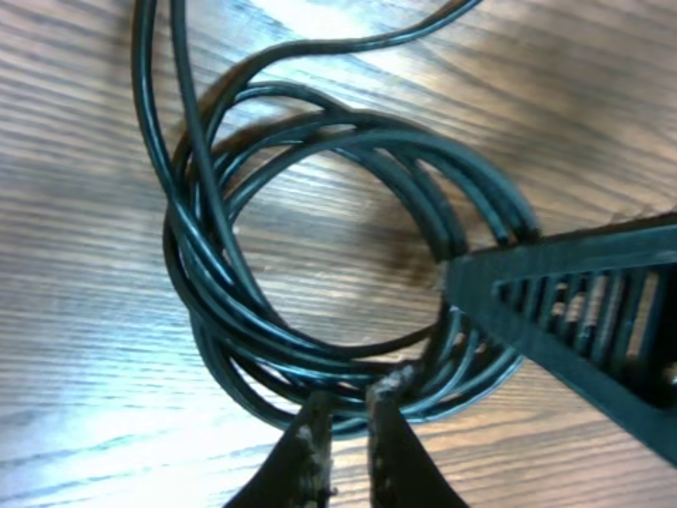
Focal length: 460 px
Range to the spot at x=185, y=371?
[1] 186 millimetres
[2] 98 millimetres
1
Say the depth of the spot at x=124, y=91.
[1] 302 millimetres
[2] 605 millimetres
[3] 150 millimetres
3
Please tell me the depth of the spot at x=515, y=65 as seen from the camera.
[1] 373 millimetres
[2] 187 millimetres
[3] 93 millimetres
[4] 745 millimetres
2
